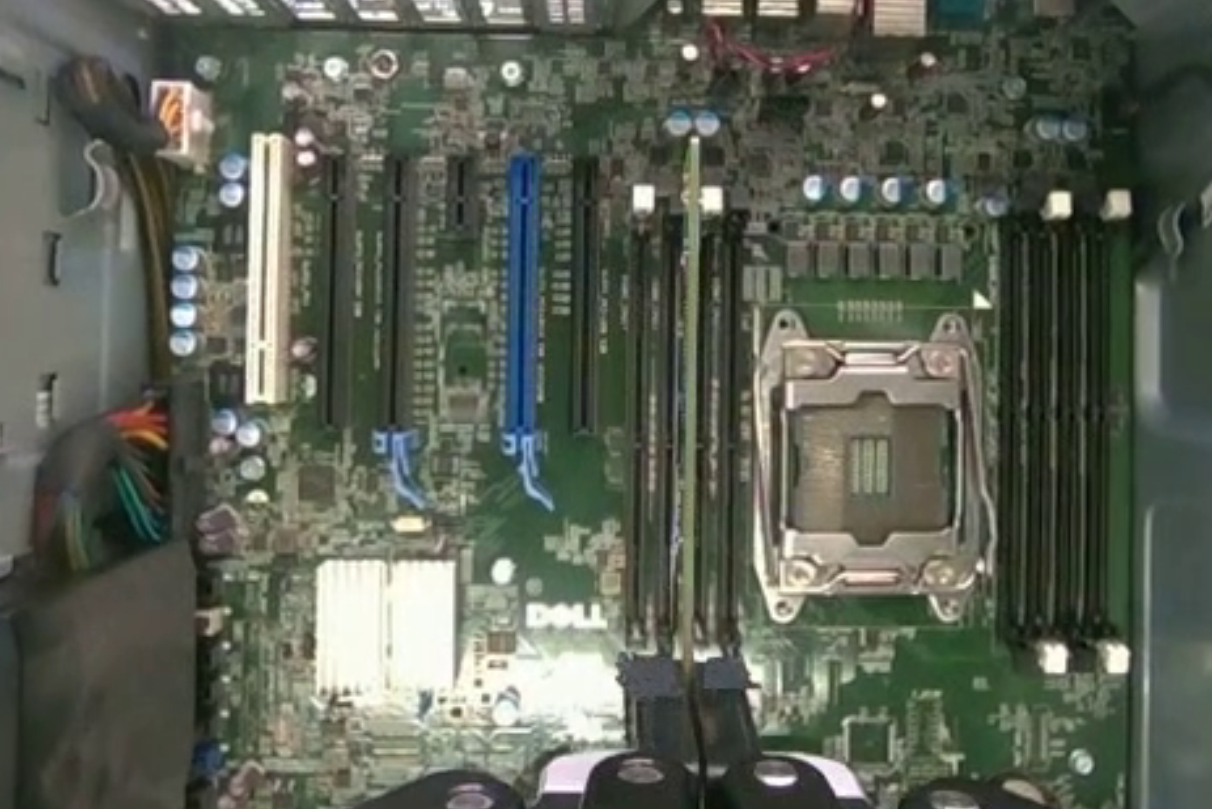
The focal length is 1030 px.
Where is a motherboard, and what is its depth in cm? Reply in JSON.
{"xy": [621, 346], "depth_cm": 34.3}
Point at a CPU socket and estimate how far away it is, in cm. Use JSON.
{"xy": [873, 498], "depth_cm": 34.2}
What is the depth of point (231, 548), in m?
0.335
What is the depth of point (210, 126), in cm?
33.1
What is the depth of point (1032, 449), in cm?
34.5
